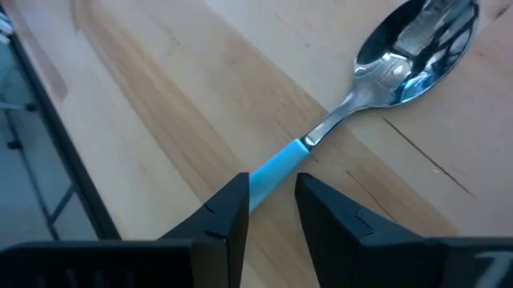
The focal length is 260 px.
[request] How far are the fingers' ends from the silver spoon? Answer in inches.
[reply] 2.7 inches
